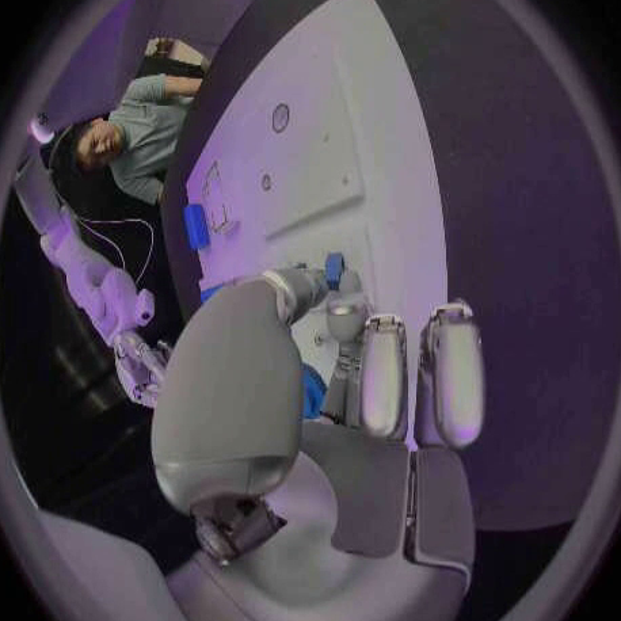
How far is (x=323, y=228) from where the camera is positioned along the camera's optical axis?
145mm

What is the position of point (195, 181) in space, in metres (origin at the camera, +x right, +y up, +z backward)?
(-0.207, 0.189, -0.263)

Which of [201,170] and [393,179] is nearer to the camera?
[393,179]

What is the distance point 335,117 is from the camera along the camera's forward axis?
10.8 centimetres

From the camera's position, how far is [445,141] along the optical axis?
7.7 centimetres

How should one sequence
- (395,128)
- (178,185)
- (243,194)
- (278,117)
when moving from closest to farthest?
(395,128)
(278,117)
(243,194)
(178,185)

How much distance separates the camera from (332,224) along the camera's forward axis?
0.14 m

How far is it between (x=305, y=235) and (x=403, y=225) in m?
0.08

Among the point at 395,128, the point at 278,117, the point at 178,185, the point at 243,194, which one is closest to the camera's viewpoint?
the point at 395,128

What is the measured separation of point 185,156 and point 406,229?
1.421 ft

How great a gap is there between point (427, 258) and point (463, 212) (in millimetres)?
35

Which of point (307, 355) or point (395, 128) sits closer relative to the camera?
point (395, 128)

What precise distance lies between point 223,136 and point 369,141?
20.7 cm

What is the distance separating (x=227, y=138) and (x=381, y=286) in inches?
9.43

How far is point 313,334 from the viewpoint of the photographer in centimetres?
18.8

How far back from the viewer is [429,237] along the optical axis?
0.338 feet

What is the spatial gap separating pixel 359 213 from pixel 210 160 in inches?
9.78

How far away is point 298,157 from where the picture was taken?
0.442 ft

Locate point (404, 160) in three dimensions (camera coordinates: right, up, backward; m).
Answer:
(0.062, 0.079, -0.096)

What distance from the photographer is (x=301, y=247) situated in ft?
0.53

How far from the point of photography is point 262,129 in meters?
0.15

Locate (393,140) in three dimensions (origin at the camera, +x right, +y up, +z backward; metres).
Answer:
(0.055, 0.091, -0.095)
